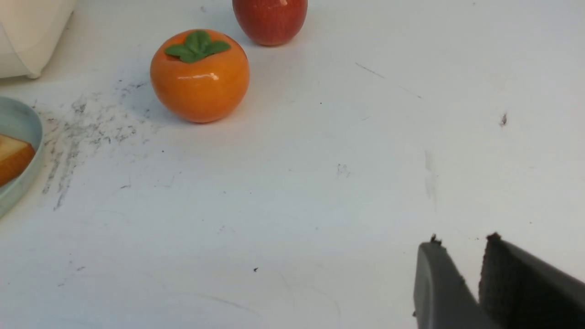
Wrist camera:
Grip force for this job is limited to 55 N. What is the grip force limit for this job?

The grip force limit is 55 N.

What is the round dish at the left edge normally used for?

Serving food

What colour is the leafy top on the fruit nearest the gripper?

The leafy top is green.

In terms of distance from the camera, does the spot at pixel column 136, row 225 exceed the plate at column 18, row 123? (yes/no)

no

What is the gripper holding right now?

Nothing

